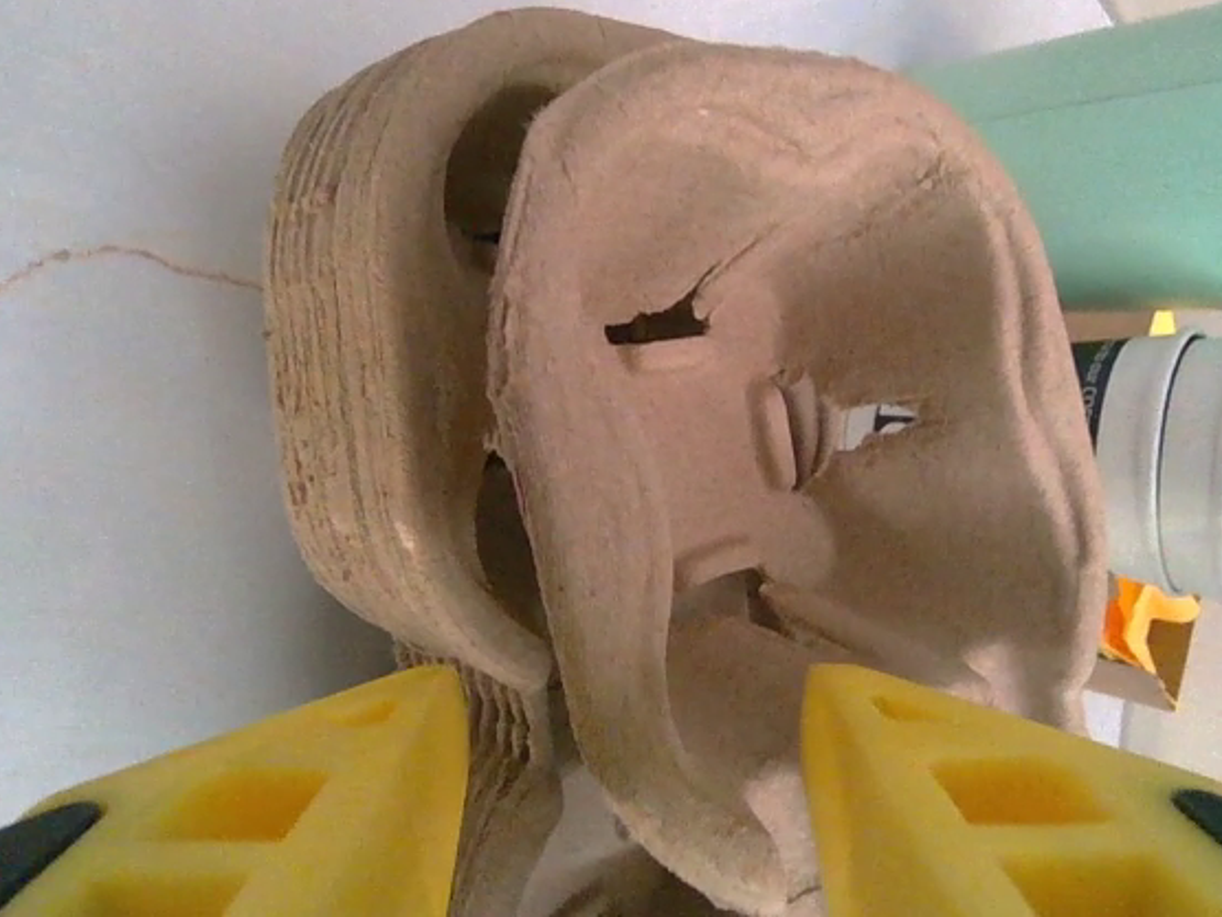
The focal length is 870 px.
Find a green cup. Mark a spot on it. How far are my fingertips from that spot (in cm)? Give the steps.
Where the fingertips would meet: pixel (633, 709), depth ≈ 9.4 cm
Green cup: pixel (1157, 141), depth ≈ 26.5 cm
Forward = object depth - fingertip depth = 26.5 - 9.4 = 17.1 cm
Right of the fingertips ≈ 16.5 cm
Down from the fingertips ≈ -11.1 cm
Total distance = √(forward² + right² + down²) = √(17.1² + 16.5² + (-11.1)²) = 26.2 cm
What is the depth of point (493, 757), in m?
0.13
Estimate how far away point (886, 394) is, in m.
0.15
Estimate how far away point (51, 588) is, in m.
0.15
